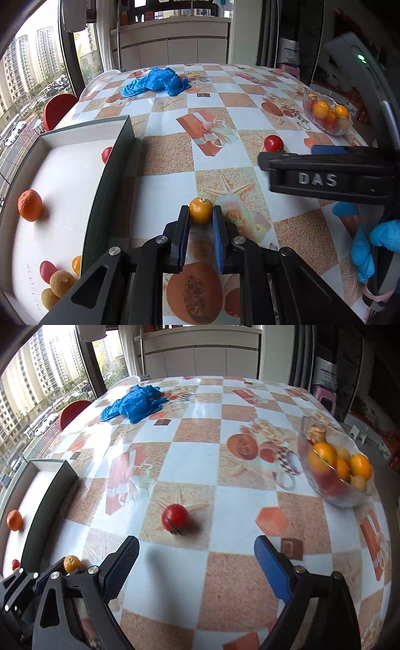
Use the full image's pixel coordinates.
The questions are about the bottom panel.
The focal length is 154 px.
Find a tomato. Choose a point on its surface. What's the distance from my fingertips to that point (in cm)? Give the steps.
Where the fingertips would meet: at (197, 538), depth ≈ 12.9 cm
Tomato: at (174, 516), depth ≈ 11.6 cm
Forward = object depth - fingertip depth = 11.6 - 12.9 = -1.3 cm
Right of the fingertips ≈ -1.7 cm
Down from the fingertips ≈ -2.0 cm
Total distance = sqrt(forward^2 + right^2 + down^2) = sqrt((-1.3)^2 + (-1.7)^2 + (-2.0)^2) = 2.9 cm
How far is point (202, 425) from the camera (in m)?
0.213
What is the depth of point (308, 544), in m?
0.110
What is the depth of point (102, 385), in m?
0.854
